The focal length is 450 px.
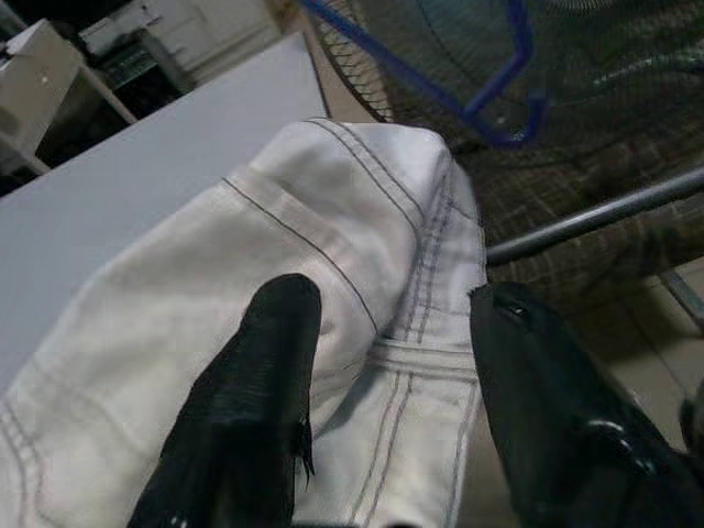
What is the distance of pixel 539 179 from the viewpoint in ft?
2.01

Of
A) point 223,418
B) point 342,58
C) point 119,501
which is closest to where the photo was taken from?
point 223,418

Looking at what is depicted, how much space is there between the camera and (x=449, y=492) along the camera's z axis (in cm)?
14.6

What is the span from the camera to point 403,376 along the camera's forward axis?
0.17 metres

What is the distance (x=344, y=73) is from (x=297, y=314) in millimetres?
401

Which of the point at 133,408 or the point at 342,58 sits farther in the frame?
the point at 342,58

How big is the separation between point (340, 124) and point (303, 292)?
89 millimetres

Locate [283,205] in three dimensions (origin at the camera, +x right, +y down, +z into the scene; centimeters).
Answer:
(-2.6, -2.2, 16.0)

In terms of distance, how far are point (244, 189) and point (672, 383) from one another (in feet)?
2.99

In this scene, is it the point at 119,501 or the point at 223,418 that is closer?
the point at 223,418

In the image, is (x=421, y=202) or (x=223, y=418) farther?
(x=421, y=202)

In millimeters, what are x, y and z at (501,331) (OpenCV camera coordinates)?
(27, 13, 84)

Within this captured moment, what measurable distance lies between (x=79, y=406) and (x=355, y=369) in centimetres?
9.9

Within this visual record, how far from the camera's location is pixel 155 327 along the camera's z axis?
159mm

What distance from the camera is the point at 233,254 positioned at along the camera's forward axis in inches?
6.40

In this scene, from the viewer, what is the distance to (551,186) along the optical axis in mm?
600

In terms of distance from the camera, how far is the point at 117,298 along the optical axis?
158 millimetres

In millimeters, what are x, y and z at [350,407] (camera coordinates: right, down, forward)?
(-2, 52, 162)

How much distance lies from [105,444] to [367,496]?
91 mm

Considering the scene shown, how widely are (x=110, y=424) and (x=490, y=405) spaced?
13.2cm

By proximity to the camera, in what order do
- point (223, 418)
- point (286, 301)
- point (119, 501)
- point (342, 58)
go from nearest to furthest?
point (223, 418)
point (286, 301)
point (119, 501)
point (342, 58)

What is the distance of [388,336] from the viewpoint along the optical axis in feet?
0.56

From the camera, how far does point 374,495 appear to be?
14.7 centimetres
